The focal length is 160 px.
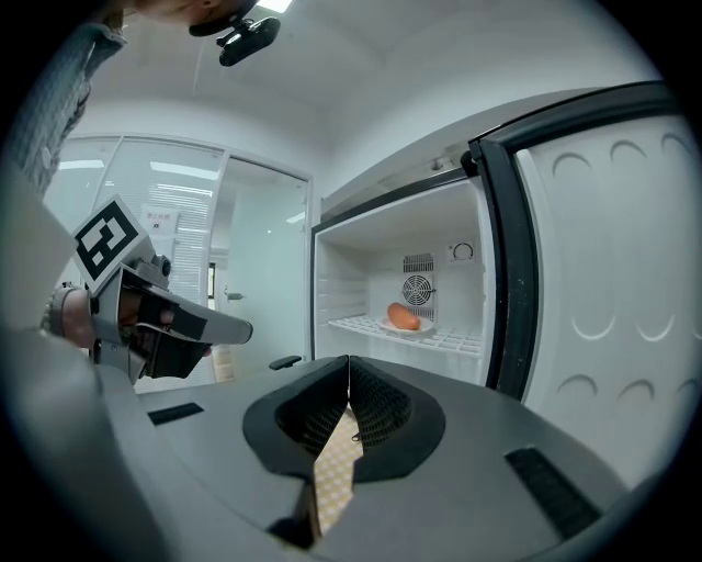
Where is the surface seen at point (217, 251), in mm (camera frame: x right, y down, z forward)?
(-1175, -232, 1226)

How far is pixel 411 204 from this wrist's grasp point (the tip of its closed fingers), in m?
0.244

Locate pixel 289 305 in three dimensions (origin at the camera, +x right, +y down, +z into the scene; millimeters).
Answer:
(-648, 285, 1658)

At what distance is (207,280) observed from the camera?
1071 mm

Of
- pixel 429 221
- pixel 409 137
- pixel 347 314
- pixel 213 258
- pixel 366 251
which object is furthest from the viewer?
pixel 213 258

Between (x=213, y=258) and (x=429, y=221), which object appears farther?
(x=213, y=258)

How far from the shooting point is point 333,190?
174.8 centimetres

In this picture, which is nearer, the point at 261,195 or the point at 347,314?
the point at 347,314

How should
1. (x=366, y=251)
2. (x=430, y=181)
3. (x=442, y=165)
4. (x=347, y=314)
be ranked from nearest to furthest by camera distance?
(x=430, y=181)
(x=347, y=314)
(x=366, y=251)
(x=442, y=165)

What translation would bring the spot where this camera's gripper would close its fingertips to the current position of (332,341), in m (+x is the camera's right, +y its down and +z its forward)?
(-0.044, 0.124, 0.338)

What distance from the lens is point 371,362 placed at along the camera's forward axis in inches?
3.84

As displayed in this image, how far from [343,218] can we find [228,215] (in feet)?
4.966

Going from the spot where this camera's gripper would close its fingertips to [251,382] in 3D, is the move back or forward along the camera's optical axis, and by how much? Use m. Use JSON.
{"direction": "back", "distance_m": 0.044}

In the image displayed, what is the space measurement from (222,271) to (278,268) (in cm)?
52.9

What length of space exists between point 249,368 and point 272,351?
0.940 ft

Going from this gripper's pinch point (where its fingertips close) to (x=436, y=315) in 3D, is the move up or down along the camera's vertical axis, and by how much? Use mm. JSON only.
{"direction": "down", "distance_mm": 42}

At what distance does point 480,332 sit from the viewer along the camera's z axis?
11.16 inches

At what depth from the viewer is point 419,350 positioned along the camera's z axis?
1.369 ft

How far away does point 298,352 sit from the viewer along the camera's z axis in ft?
5.578

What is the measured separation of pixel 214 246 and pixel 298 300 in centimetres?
97.0

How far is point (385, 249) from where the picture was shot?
0.511 meters

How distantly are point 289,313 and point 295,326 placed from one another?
16.5 centimetres

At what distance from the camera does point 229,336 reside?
124 mm

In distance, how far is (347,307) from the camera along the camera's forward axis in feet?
1.590

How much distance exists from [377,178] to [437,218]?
4.870ft

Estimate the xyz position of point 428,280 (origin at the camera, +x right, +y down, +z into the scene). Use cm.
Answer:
(19.8, 0.6, 40.6)

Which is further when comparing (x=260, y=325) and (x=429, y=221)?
(x=260, y=325)
